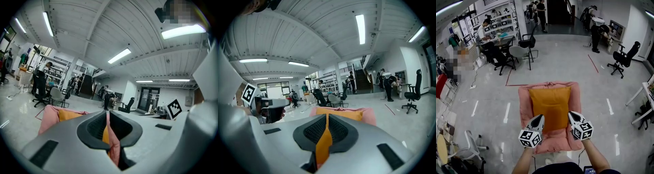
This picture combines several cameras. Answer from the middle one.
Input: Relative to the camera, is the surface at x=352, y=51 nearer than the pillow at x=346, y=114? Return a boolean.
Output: False
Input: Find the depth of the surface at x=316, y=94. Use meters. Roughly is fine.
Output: Around 1.94 m.
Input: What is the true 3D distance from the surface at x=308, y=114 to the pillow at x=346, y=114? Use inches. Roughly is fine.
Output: Around 91 in.
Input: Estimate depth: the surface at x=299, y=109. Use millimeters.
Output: Around 2725 mm.
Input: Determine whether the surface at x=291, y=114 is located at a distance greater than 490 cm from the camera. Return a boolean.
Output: False
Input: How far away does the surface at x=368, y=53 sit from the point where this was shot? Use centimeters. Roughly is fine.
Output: Around 215 cm.
